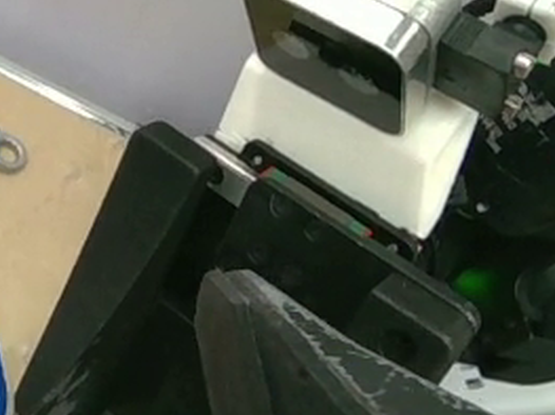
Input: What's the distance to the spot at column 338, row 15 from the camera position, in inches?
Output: 7.9 in.
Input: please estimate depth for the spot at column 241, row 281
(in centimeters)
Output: 14.0 cm.
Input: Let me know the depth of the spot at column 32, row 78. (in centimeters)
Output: 71.8 cm.
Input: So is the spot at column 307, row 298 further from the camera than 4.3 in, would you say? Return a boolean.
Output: True
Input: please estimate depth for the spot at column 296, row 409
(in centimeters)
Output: 10.3 cm.
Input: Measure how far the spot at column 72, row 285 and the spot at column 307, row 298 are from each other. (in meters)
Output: 0.059 m.
